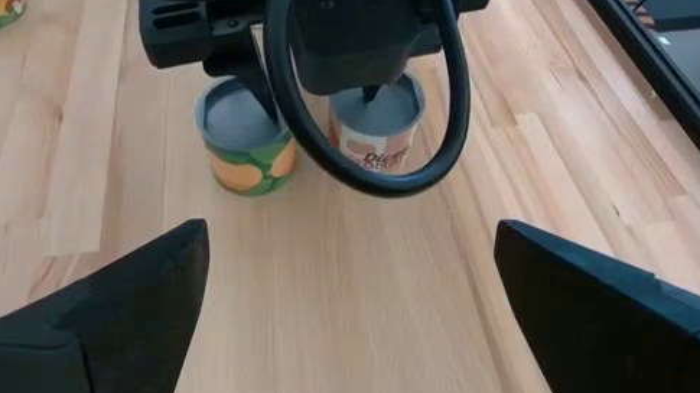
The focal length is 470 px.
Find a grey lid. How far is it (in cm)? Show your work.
Position in the image: (381, 117)
Edges: (340, 120), (423, 97)
Apparent size = √((423 - 340)² + (120 - 97)²) = 86 px
Real size ≈ 6.0 cm
Distance from the camera = focal length · real size / apparent size = 470 · 6.0 / 86 = 32.8 cm
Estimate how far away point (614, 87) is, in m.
0.472
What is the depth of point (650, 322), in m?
0.065
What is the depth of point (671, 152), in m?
0.429
